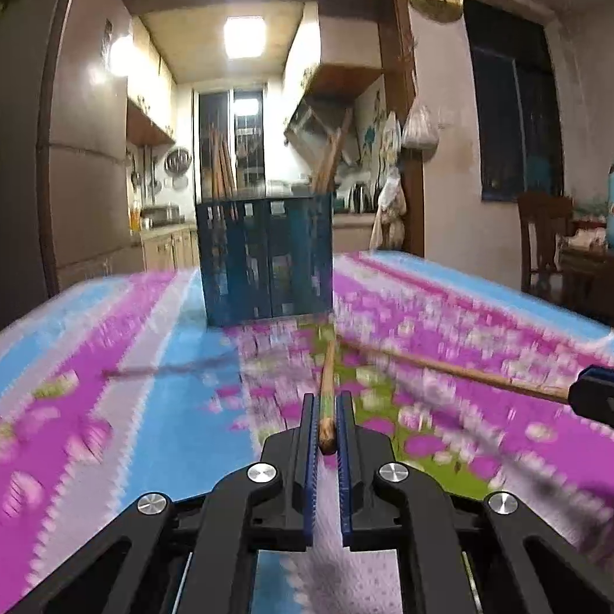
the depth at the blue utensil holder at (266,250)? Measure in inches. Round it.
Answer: That's 14 inches.
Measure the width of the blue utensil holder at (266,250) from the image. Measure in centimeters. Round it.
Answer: That'd be about 14 centimeters.
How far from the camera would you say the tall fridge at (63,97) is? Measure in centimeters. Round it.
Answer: Somewhere near 67 centimeters.
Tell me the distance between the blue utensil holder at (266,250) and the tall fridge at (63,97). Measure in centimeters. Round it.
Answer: My estimate is 92 centimeters.
